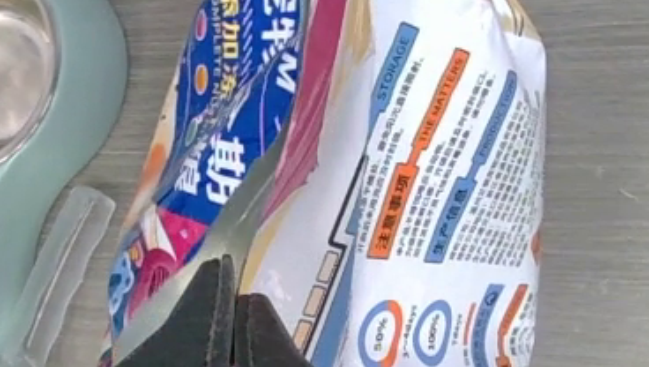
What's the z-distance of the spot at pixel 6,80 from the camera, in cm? 47.0
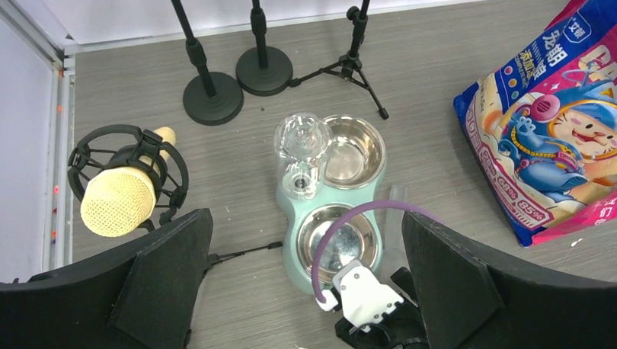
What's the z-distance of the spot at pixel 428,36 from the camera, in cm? 70.5
